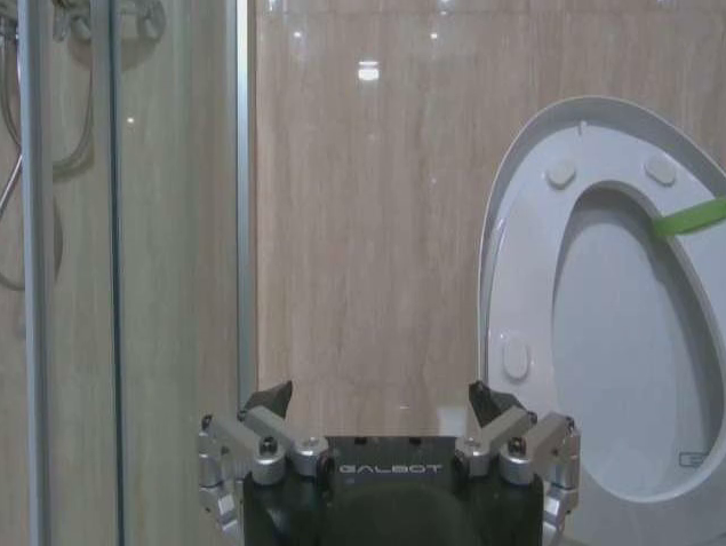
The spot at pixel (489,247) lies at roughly 0.501 m from the camera.
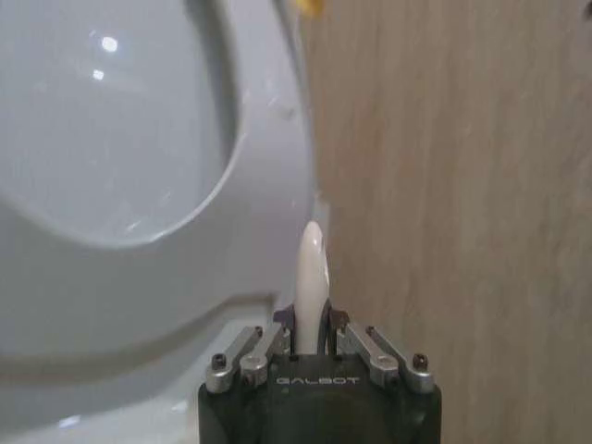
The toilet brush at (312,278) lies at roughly 0.186 m from the camera.
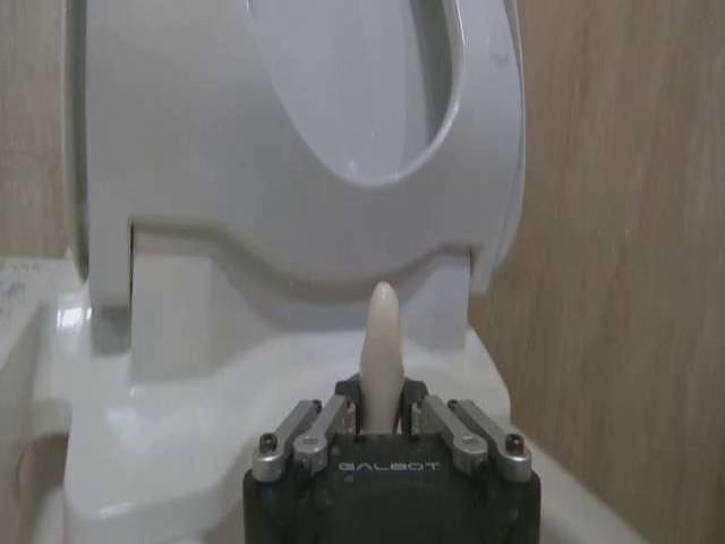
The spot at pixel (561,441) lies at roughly 0.645 m from the camera.
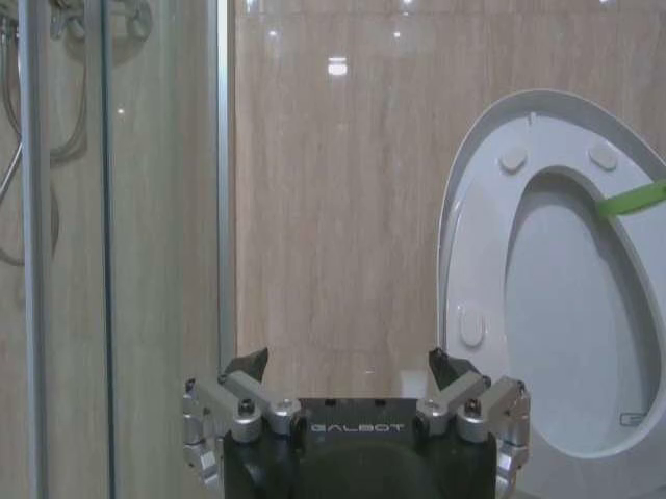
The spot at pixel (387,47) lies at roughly 0.774 m from the camera.
